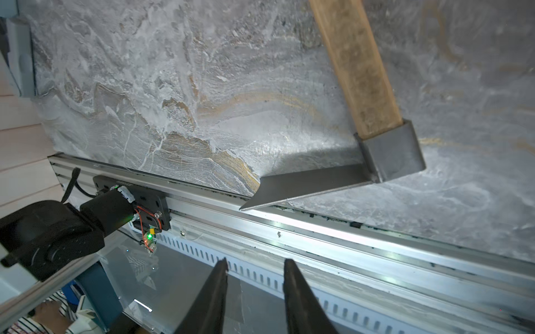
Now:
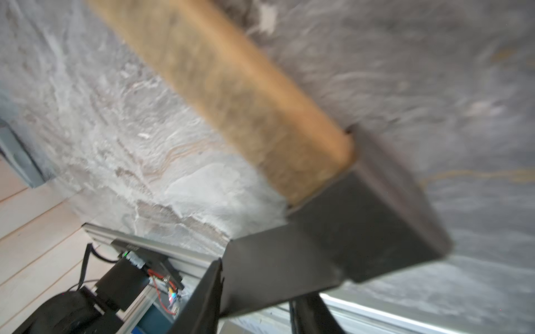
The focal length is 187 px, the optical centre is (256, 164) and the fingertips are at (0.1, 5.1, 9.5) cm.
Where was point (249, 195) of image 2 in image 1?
[289, 137]
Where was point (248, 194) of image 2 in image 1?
[288, 136]
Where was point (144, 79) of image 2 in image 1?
[250, 41]
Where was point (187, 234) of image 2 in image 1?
[209, 168]
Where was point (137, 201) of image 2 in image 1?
[171, 132]
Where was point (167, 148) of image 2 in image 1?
[238, 92]
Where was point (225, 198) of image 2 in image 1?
[267, 138]
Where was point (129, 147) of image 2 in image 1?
[198, 84]
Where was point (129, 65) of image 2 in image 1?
[243, 29]
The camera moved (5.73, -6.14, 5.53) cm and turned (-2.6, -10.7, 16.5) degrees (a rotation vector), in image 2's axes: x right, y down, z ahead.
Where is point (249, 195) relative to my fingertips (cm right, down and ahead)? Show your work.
In image 1: (289, 137)
Lens distortion: small
With the camera's turn undone = (289, 137) rotated by (2.6, 10.7, -16.5) degrees = (316, 113)
Shift in y = 113 - 195 = -82 px
Pixels from centre = 113 - 164 = -51 px
Depth = (focal length * move down - pixels from centre * move ahead) / shift = (187 * (-6.14) - (-51) * 5.53) / (-82) = (-1148.18 - (-282.03)) / (-82) = -866.15 / (-82) = 10.6 cm
Right of the camera ~ -0.4 cm
Down from the camera ~ 1.6 cm
Offset = (right, down, depth) - fingertips = (-0.4, 1.6, 10.6) - (0.1, 5.1, 9.5) = (-0.5, -3.5, 1.1) cm
Would closing now pinch that exact spot? no
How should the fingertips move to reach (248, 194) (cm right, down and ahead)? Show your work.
In image 1: (288, 136)
Lens distortion: small
With the camera's turn undone = (288, 136) rotated by (2.6, 10.7, -16.5) degrees = (314, 112)
Shift in y = 112 - 194 = -82 px
Pixels from centre = 112 - 164 = -52 px
Depth = (focal length * move down - pixels from centre * move ahead) / shift = (187 * (-6.14) - (-52) * 5.53) / (-82) = (-1148.18 - (-287.56)) / (-82) = -860.62 / (-82) = 10.5 cm
Right of the camera ~ -0.5 cm
Down from the camera ~ 1.5 cm
Offset = (right, down, depth) - fingertips = (-0.5, 1.5, 10.5) - (0.1, 5.1, 9.5) = (-0.6, -3.6, 1.0) cm
Would closing now pinch that exact spot? no
